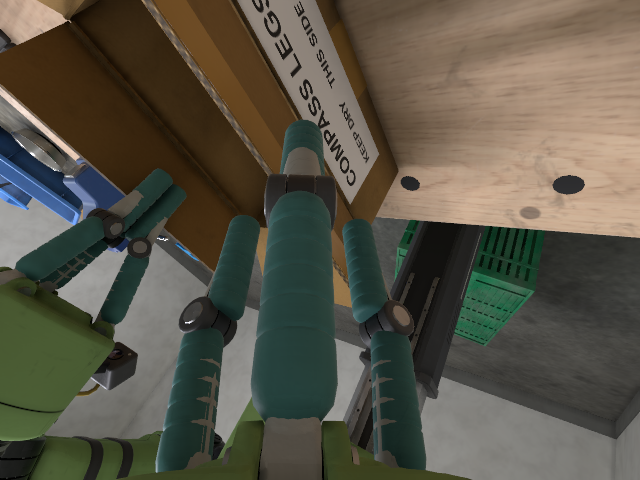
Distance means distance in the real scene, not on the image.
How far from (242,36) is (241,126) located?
6.4 centimetres

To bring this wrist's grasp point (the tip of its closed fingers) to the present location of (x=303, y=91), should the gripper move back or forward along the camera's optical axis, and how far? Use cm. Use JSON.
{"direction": "forward", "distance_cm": 6.3}

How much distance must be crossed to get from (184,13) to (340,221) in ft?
0.442

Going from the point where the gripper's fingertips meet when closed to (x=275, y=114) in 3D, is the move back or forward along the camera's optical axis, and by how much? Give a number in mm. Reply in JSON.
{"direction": "forward", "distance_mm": 30}

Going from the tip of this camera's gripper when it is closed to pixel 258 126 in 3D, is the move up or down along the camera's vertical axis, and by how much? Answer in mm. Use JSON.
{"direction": "up", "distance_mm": 39}

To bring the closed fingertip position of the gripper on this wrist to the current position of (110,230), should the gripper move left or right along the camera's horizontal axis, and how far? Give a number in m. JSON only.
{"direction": "left", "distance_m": 0.115}

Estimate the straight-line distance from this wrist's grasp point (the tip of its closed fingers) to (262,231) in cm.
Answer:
22.0

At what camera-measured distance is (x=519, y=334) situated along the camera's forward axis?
204.1cm

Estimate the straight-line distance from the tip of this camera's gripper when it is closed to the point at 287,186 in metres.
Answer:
0.059

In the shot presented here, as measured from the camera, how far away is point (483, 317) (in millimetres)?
1362

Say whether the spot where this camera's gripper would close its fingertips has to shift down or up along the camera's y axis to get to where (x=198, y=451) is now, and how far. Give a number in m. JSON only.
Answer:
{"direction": "down", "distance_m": 0.062}

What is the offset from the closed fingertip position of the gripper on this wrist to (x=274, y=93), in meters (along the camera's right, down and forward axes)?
(-0.017, -0.069, 0.039)

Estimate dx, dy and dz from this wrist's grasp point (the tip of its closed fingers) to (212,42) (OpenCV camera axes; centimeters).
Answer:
(-3.3, -6.6, -1.0)

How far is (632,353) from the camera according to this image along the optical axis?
1670 millimetres

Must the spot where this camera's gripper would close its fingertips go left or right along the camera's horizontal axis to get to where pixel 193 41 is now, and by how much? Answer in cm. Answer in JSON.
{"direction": "left", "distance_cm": 3.5}

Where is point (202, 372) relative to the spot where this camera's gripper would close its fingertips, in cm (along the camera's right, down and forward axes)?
(-2.8, 4.8, -3.5)

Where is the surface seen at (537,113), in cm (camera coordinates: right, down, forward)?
(13.9, -8.1, 20.8)

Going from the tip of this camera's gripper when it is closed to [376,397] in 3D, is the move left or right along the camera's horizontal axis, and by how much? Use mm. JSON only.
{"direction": "right", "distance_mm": 24}

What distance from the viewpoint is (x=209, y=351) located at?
10.3cm

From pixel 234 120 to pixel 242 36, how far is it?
64mm
